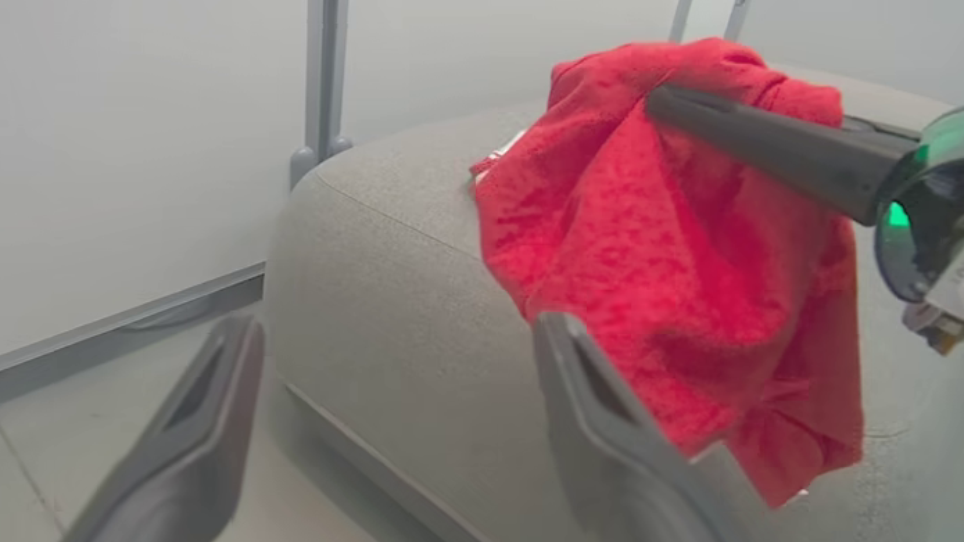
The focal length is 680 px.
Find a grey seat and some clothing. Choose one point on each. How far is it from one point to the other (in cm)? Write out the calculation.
Grey seat: at (400, 341), depth ≈ 53.8 cm
Clothing: at (647, 237), depth ≈ 22.3 cm
Difference across the image ≈ 11.7 cm
Depth difference = 53.8 - 22.3 = 31.5 cm
Total distance = √(difference across the image² + depth difference²) = √(11.7² + 31.5²) = 33.6 cm
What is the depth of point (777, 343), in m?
0.217
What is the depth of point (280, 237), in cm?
65.0
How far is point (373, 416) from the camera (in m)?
0.585
